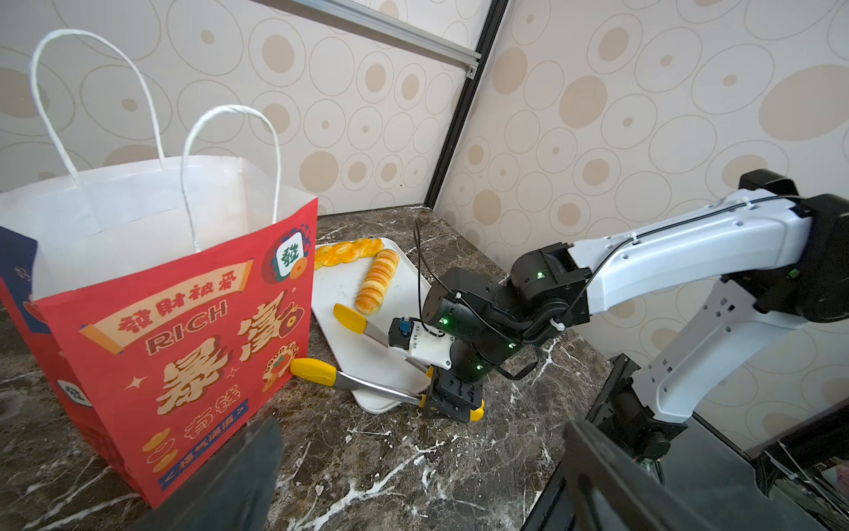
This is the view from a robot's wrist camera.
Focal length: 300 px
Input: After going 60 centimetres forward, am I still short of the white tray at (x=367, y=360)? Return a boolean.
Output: false
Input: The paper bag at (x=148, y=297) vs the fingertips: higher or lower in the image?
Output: higher
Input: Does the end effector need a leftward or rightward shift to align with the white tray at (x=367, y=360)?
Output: left
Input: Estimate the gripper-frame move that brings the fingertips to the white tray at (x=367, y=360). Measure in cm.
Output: left 9.1 centimetres, down 27.3 centimetres, forward 31.7 centimetres
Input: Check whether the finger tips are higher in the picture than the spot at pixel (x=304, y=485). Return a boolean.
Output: true
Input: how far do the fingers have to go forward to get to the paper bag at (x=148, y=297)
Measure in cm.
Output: 10.1 centimetres
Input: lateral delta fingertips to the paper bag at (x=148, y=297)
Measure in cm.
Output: left 17.8 centimetres
